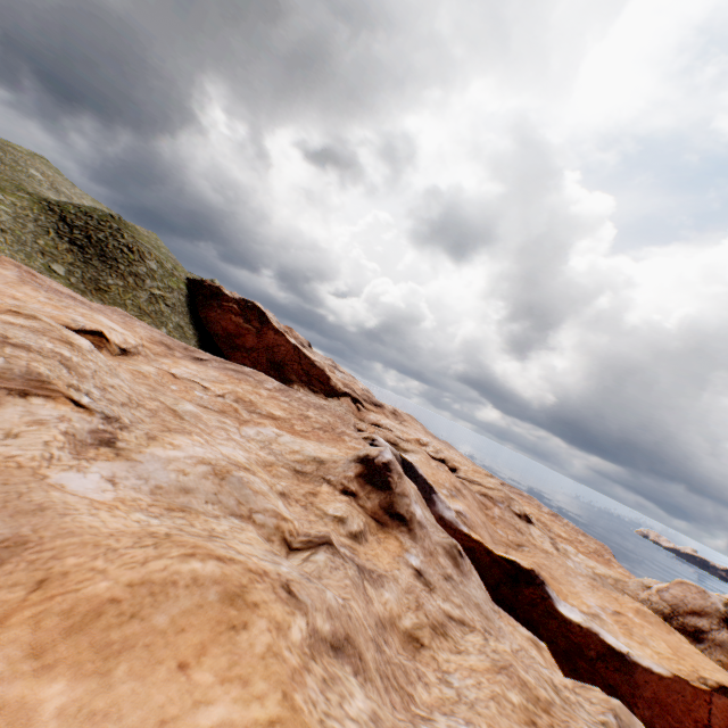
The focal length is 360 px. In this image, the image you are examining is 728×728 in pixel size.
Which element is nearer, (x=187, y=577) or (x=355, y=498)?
(x=187, y=577)

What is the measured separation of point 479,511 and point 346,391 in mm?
25251

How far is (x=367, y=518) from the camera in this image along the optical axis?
17.0 m

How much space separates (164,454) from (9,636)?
7.56 meters

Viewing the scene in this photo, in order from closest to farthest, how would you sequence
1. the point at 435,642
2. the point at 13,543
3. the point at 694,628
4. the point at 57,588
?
the point at 57,588 → the point at 13,543 → the point at 435,642 → the point at 694,628

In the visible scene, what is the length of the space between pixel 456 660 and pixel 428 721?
421 centimetres

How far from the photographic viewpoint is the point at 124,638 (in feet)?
17.2

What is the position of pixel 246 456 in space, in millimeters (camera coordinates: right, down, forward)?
(-5620, 4425, 17375)

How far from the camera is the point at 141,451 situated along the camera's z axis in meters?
11.4

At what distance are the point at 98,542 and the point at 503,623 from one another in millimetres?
18146

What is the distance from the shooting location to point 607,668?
65.9 feet

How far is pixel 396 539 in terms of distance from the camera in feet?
55.3

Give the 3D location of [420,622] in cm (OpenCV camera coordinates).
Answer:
(193, 888, 1249)

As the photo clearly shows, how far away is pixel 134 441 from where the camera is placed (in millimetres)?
11781

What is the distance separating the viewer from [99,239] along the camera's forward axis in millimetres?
39031

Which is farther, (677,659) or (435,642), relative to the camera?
(677,659)

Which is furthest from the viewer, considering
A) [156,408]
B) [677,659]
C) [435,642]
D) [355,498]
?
[677,659]

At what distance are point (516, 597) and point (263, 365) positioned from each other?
111ft

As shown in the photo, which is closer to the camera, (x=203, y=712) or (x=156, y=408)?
(x=203, y=712)

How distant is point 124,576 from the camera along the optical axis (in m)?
6.13

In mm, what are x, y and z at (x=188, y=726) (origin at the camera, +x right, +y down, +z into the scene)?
(-2146, 4424, 4445)

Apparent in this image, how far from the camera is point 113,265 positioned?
123 ft

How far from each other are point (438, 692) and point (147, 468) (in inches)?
407
